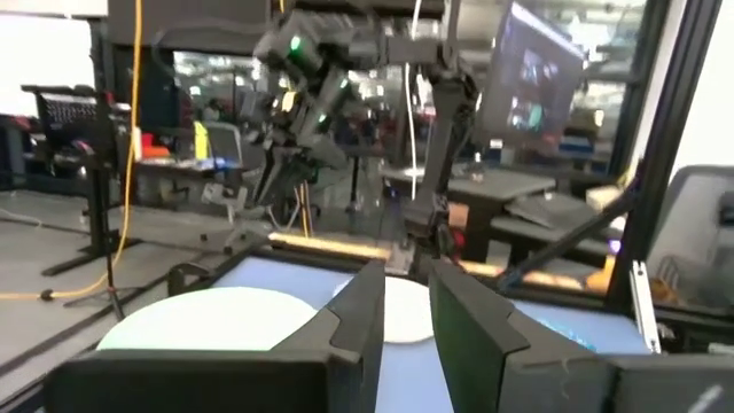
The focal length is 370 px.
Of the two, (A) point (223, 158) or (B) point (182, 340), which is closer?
(B) point (182, 340)

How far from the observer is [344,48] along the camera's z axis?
1.515 feet

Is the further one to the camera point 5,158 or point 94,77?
point 5,158

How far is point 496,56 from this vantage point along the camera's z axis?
0.94 metres

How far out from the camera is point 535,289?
741 mm

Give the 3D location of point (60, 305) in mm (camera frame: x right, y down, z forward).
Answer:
(-1779, 548, 2106)

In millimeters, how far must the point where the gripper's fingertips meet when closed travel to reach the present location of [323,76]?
407

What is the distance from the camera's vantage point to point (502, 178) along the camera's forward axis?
1373 mm

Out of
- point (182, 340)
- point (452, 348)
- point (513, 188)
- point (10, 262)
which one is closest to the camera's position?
point (452, 348)

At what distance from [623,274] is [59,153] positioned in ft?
8.79

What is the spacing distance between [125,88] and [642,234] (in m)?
3.90

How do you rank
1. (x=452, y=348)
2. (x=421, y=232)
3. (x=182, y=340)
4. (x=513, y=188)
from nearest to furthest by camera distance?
1. (x=452, y=348)
2. (x=182, y=340)
3. (x=421, y=232)
4. (x=513, y=188)

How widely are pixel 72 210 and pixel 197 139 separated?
1.97 m

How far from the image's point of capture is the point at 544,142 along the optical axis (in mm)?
1301

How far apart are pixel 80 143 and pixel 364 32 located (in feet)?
7.36

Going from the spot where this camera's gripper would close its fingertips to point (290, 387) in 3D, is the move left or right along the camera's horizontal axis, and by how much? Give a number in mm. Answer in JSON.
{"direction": "left", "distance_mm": 18}

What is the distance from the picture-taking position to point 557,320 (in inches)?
25.24

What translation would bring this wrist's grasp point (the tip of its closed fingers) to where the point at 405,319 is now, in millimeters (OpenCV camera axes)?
(45, 154, 479)

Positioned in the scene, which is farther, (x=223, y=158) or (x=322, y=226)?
(x=322, y=226)

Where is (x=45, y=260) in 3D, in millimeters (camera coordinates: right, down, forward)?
(-2311, 361, 2609)

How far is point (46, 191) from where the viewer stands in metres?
3.78

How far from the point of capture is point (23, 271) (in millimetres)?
2436

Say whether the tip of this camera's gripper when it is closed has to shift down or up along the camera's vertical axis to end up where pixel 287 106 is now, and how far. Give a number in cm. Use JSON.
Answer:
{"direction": "up", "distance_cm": 14.0}

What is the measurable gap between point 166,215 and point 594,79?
424.0cm

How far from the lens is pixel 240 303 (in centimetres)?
52.5

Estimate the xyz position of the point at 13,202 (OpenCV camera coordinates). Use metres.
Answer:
(-3.522, -0.076, 3.624)

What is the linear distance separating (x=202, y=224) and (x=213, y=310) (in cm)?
346.9
